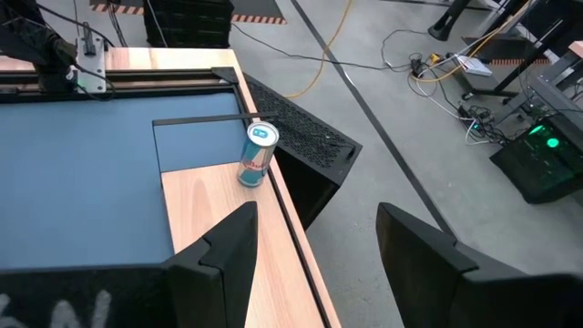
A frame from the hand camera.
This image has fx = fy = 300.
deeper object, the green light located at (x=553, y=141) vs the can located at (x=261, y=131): the green light
